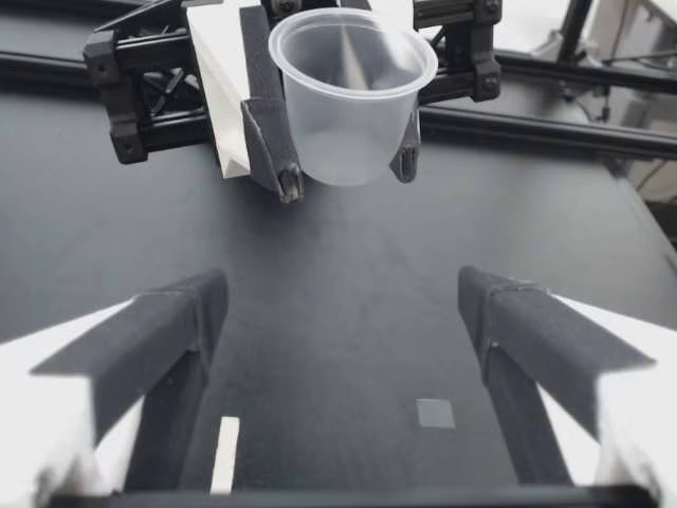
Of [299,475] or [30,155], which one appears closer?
[299,475]

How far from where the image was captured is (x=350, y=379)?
36.1 cm

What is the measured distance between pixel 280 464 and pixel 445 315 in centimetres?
14.4

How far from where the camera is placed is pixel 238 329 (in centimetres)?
37.7

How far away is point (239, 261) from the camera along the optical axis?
42.4 centimetres

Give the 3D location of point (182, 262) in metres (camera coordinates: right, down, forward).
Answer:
(-0.109, 0.008, 0.416)

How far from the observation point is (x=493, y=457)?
1.099ft

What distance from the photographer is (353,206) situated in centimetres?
49.2

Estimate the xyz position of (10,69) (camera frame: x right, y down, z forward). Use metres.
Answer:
(-0.299, -0.155, 0.576)

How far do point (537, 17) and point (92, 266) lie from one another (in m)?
0.602

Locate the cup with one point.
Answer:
[354,106]

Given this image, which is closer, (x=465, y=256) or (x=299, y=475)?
(x=299, y=475)

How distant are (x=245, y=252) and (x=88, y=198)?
0.386 feet

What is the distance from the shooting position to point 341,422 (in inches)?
13.31

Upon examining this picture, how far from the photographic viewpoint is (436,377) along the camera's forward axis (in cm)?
37.1

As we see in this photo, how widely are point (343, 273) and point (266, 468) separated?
5.87 inches

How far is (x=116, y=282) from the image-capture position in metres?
0.394
